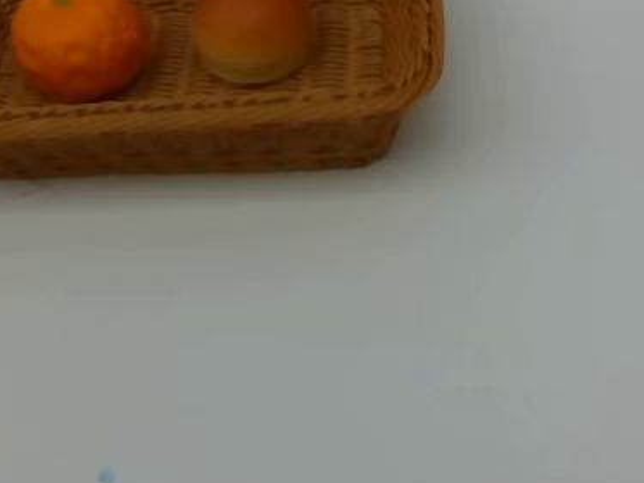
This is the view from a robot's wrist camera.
[request] What's farther from the viewpoint: the surface at (328, 361) or the surface at (97, 18)?
[reply] The surface at (97, 18)
[request] Range to the surface at (233, 356), in cm?
[reply] 43.6 cm
[request] Next, the distance between the surface at (116, 435) and the surface at (233, 356). I need it in cm.
[reply] 5.8 cm
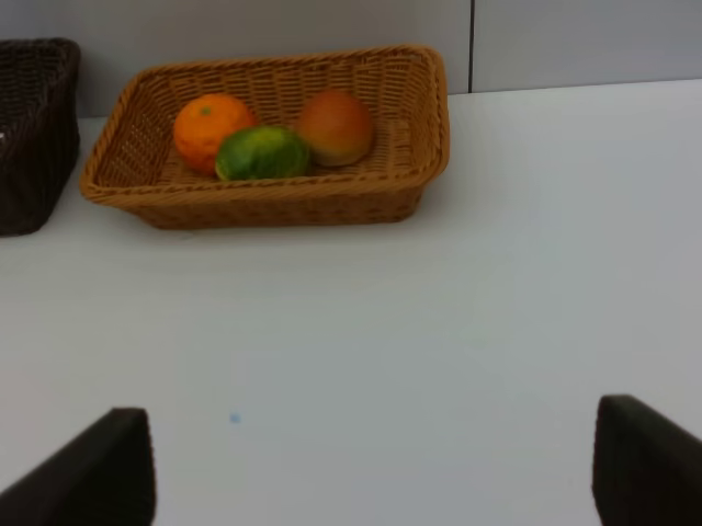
[request] What's farther from the viewpoint: the surface at (576, 210) or the surface at (440, 435)?
[reply] The surface at (576, 210)
[request] Range to the surface at (202, 173), in cm?
[reply] 55.7 cm
[request] Next, the distance between the surface at (599, 228) and the surface at (531, 27). I need it in cm.
[reply] 20.0 cm
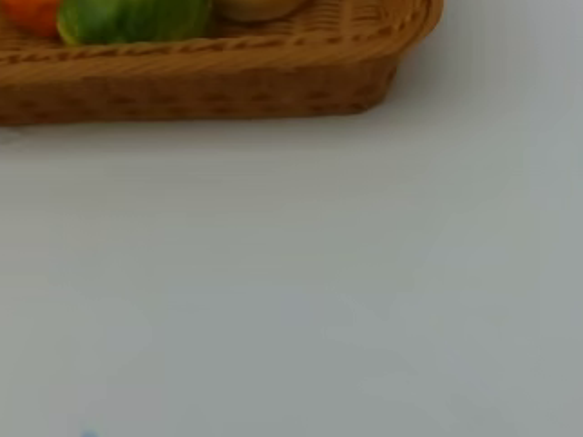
[request] Range to the surface at (326, 138), in cm?
[reply] 49.9 cm
[request] Next, the distance between the surface at (201, 249) and the surface at (272, 383). I need it in cm.
[reply] 7.5 cm
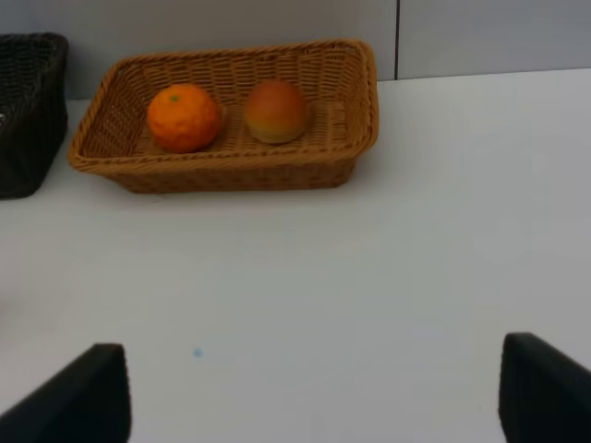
[request] Range to the surface at (520, 142), in cm?
[reply] 57.3 cm
[request] Next, the distance between the surface at (528, 411) and the surface at (451, 335). I need it in cm.
[reply] 33.6 cm
